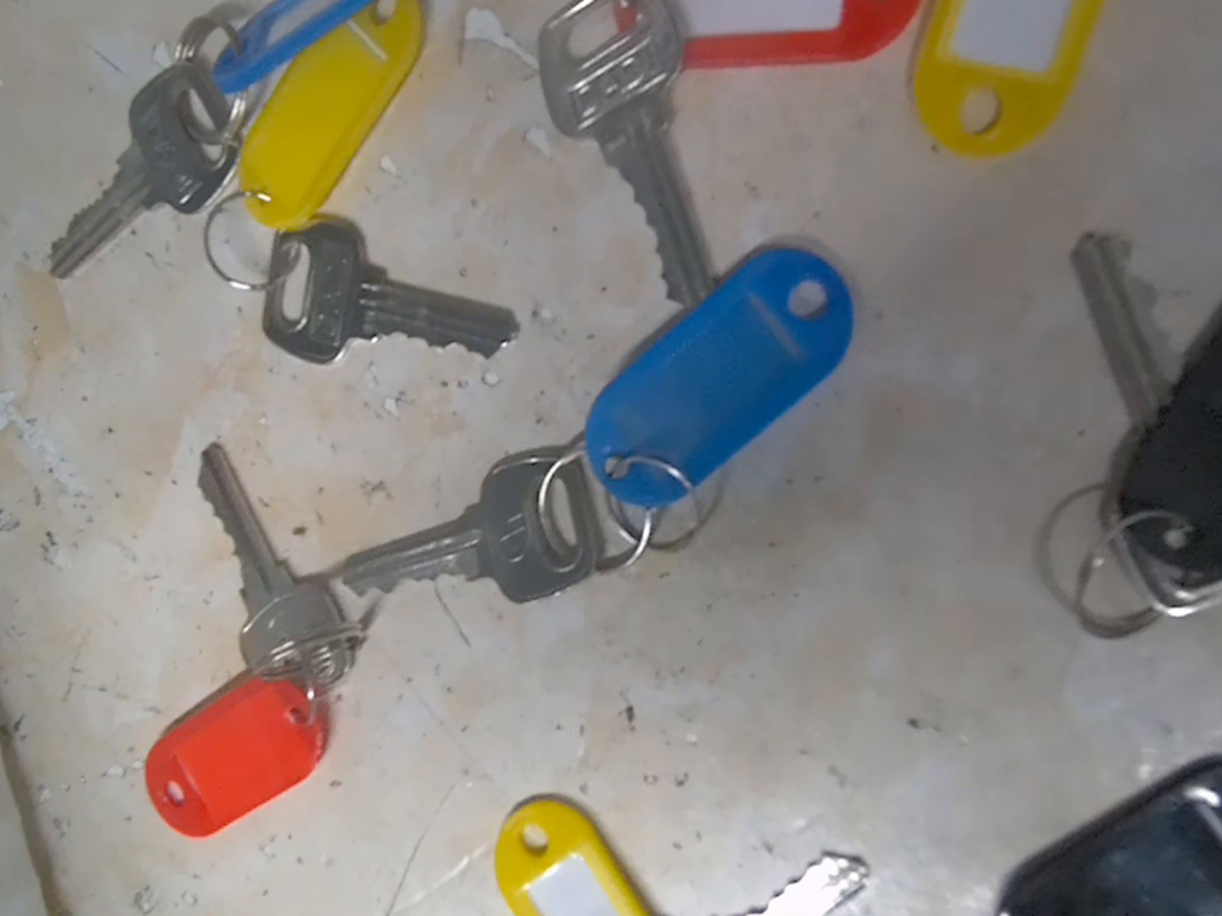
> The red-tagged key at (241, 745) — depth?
19.7 cm.
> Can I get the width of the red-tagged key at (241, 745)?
2.3 cm.
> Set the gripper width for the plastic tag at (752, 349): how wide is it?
2.2 cm.
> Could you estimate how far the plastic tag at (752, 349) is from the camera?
15.4 cm.
